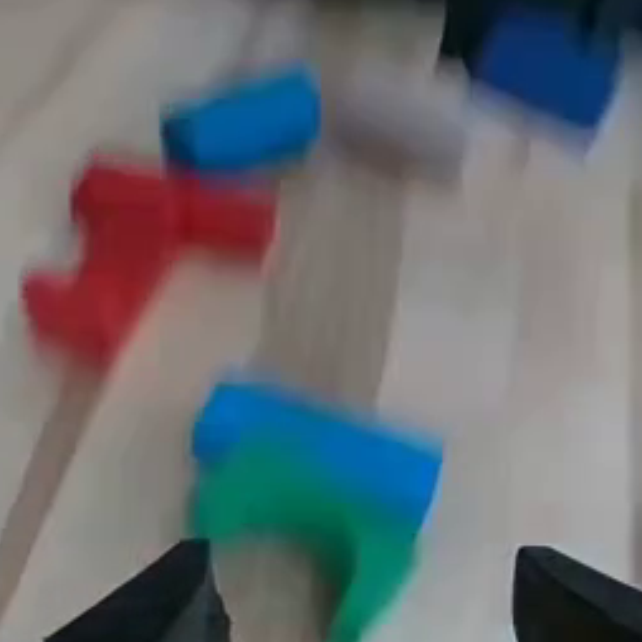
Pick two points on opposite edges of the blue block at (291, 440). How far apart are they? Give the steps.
Actual size ~ 7.5 cm
Opposite edges: (201, 413), (436, 483)
Size in pixels = sqrt((436 - 201)**2 + (483 - 413)**2) = 245 px
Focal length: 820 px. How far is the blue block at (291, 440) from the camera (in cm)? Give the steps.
Distance from the camera = focal length * actual size / size in pixels = 820 * 7.5 / 245 = 25.1 cm
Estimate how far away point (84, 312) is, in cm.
26.1
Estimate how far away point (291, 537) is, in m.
0.248
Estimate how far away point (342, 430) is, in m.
0.256
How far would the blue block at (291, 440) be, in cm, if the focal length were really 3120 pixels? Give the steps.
Distance from the camera = focal length * actual size / size in pixels = 3120 * 7.5 / 245 = 95.5 cm
